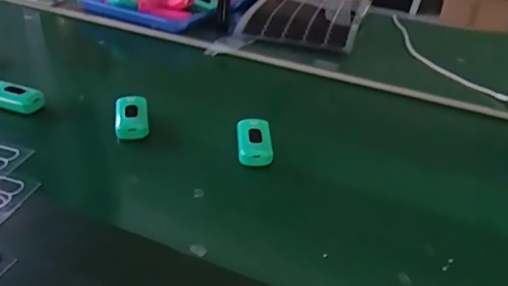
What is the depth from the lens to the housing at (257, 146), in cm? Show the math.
Edges: (255, 118), (255, 166)
Actual size across the line of sight ≈ 5.3 cm
Apparent size = 166 - 118 = 48 px
Focal length ≈ 490 px
Distance = focal length · actual size / apparent size = 490 · 5.3 / 48 = 54.1 cm
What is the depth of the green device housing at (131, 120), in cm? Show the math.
Edges: (131, 96), (131, 140)
Actual size across the line of sight ≈ 5.2 cm
Apparent size = 140 - 96 = 44 px
Distance = focal length · actual size / apparent size = 490 · 5.2 / 44 = 57.9 cm
